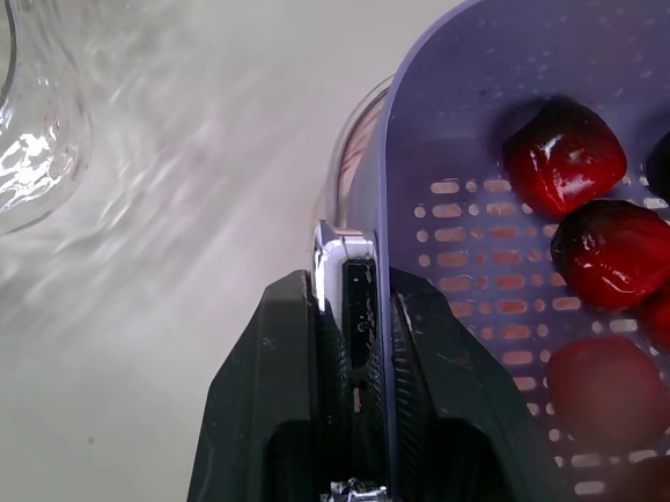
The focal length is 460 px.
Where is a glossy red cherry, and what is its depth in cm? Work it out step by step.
Location: (566, 159)
Endpoints: (529, 123), (596, 196)
Size in the image = √((596 − 529)² + (196 − 123)²) = 99 px
Real size ≈ 2.9 cm
Distance from the camera = focal length × real size ÷ size in the image = 460 × 2.9 ÷ 99 = 13.5 cm
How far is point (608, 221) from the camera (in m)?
0.134
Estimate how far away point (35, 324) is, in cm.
17.4
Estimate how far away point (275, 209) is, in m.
0.189
